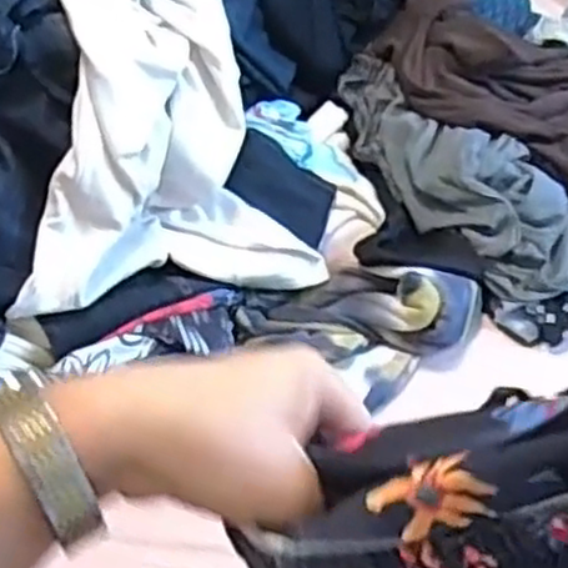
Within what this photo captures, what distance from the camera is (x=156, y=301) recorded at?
2.945 feet

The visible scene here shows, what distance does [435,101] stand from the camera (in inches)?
43.36

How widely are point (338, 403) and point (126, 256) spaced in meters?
0.54

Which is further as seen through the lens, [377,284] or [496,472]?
[377,284]

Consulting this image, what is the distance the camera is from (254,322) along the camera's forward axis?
94.0 centimetres

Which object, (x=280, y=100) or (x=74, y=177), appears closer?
(x=74, y=177)

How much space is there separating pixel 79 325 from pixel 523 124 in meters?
0.59

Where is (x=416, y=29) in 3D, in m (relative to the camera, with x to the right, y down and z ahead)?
(0.178, -0.346, 1.191)

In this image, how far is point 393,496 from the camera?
31.4cm

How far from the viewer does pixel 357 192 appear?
105.0cm

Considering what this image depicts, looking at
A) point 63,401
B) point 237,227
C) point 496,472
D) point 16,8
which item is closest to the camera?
point 496,472

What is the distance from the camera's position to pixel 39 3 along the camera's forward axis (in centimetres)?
79.9

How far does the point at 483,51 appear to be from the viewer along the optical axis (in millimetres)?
1132

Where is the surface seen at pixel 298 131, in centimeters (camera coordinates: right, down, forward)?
(1.8, -19.3, 110.4)

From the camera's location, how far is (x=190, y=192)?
91.7cm

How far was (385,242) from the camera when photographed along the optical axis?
97.1cm

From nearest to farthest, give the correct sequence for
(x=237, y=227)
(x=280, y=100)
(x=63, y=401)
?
(x=63, y=401) < (x=237, y=227) < (x=280, y=100)

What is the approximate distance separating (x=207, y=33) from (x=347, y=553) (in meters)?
0.67

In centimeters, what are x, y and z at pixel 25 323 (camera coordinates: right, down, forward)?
(-25.2, 3.9, 83.8)

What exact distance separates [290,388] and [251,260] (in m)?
0.59

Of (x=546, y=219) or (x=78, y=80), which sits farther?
(x=546, y=219)

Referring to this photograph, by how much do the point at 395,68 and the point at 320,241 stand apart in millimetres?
296

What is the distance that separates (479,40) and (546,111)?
12.3 centimetres
